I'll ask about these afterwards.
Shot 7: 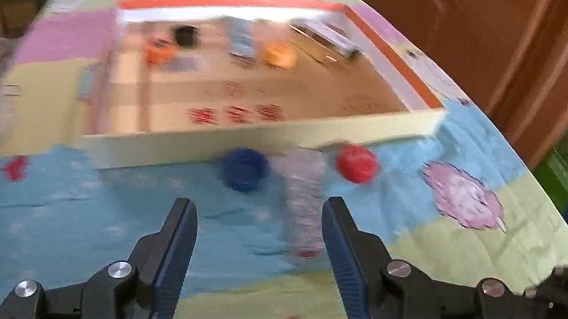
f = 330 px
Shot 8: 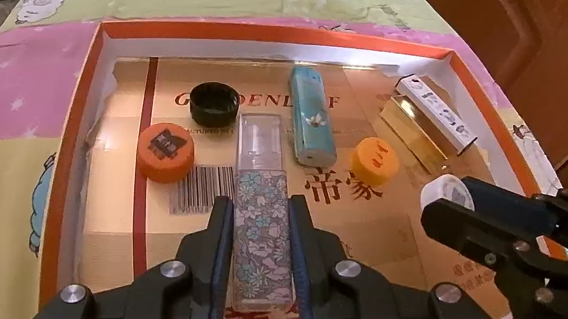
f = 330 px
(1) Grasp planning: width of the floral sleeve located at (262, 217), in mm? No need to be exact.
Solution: Around 19 mm.
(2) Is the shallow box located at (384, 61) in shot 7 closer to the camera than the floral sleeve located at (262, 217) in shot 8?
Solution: No.
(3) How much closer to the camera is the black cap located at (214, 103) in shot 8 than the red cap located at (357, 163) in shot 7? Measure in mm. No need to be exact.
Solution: 37 mm.
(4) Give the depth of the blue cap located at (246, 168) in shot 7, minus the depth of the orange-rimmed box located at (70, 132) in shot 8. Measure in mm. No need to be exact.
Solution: 74 mm.
